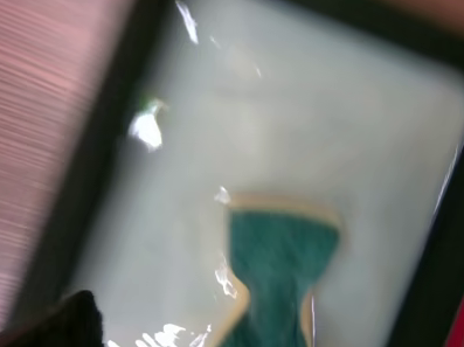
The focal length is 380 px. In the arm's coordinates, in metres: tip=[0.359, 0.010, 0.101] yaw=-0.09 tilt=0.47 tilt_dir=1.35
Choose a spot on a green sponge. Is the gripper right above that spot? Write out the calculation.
Green sponge: pixel (284, 234)
Spot straight below the gripper: (275, 251)
Gap right in the picture ≈ 0.004 m
Gap up in the picture ≈ 0.007 m
Picture right, in the arm's axes = (cos(yaw), sin(yaw)) = (cos(-0.09), sin(-0.09)) = (0.996, -0.090)
Picture up, in the arm's axes = (-sin(yaw), cos(yaw)) = (0.090, 0.996)
Move = gap right * picture right + gap up * picture up = 0.004 * (0.996, -0.090) + 0.007 * (0.090, 0.996) = (0.005, 0.007) m
Goal = tip + move = (0.359, 0.010) + (0.005, 0.007) = (0.364, 0.017) m
Distance to move = sqrt(0.005^2 + 0.007^2) = 0.009 m
Lined up (within 0.02 m)? 0.009 < 0.02, so yes
